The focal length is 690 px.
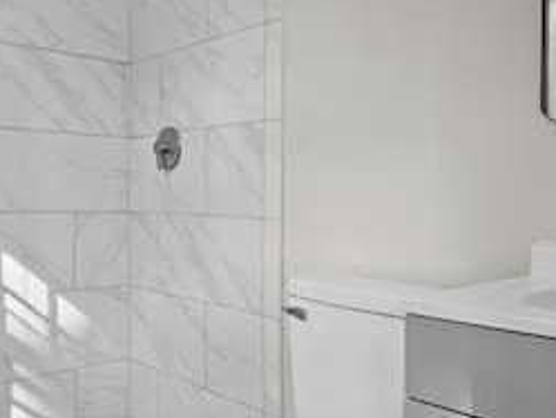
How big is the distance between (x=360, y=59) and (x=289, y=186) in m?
0.44

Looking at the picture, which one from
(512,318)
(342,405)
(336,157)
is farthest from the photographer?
(336,157)

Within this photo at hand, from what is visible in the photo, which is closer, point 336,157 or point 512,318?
point 512,318

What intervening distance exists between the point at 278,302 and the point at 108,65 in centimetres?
119

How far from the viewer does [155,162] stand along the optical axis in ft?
8.40

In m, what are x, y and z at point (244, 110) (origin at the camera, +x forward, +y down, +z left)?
(2.21, -0.31, 0.11)

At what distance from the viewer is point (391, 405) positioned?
145cm

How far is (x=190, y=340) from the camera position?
2409 millimetres

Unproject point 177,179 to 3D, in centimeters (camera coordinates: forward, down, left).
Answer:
(246, -10, 36)

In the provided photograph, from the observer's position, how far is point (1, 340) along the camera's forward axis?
2.37 m

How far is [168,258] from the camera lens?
8.25 feet

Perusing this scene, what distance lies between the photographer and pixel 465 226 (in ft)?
5.32

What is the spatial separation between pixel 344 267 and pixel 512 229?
1.64 feet

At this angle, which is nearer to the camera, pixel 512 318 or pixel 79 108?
pixel 512 318

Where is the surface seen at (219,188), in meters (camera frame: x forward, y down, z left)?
(2.30, -0.07, 0.20)

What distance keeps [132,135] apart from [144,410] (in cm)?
105

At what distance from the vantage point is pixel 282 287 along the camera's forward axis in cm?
209

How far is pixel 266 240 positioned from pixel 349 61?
60 centimetres

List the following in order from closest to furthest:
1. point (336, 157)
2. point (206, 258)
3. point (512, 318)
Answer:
point (512, 318) < point (336, 157) < point (206, 258)

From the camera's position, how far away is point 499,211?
156cm

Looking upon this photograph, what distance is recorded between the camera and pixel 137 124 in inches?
105

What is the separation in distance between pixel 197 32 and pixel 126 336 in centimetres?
119

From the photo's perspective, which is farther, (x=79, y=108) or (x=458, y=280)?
(x=79, y=108)
